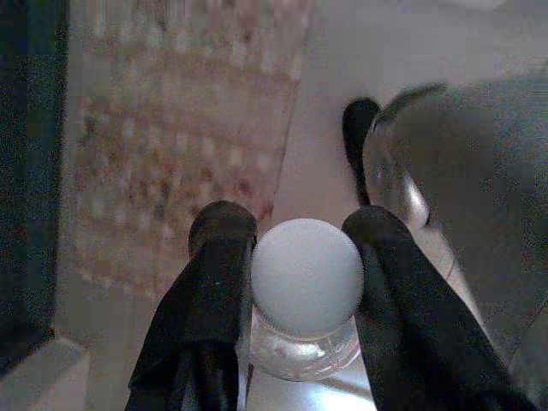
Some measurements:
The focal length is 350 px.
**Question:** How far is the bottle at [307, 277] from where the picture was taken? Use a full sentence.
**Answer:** The bottle at [307, 277] has a depth from the camera of 0.081 m.

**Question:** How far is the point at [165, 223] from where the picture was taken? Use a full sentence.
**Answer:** The point at [165, 223] has a depth from the camera of 0.687 m.

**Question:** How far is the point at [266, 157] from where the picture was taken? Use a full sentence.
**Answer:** The point at [266, 157] has a depth from the camera of 0.617 m.

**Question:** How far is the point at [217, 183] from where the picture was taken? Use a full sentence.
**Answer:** The point at [217, 183] has a depth from the camera of 0.647 m.

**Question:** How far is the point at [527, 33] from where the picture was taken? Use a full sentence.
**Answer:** The point at [527, 33] has a depth from the camera of 0.508 m.

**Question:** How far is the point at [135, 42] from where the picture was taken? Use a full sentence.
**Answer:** The point at [135, 42] has a depth from the camera of 0.599 m.

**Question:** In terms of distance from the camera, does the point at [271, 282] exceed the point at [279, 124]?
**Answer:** no

